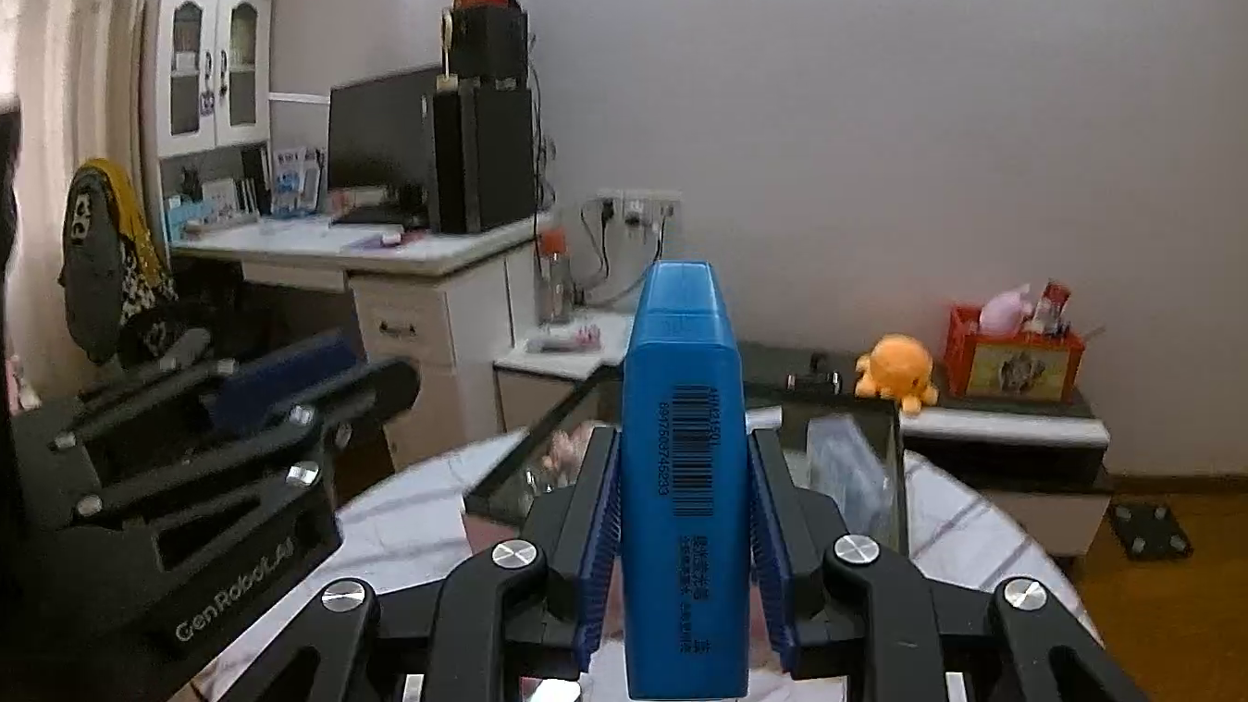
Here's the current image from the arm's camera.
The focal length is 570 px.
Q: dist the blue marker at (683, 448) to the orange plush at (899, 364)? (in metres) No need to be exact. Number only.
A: 1.15
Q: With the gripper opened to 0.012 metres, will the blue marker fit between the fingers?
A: no
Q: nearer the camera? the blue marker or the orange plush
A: blue marker
